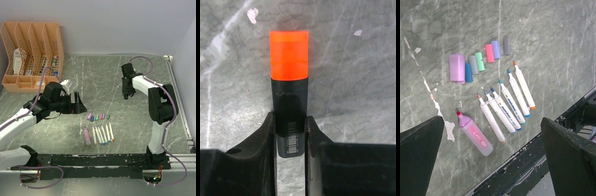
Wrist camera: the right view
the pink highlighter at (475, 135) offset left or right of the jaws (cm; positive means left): 3.4
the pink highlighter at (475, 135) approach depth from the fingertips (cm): 6.0
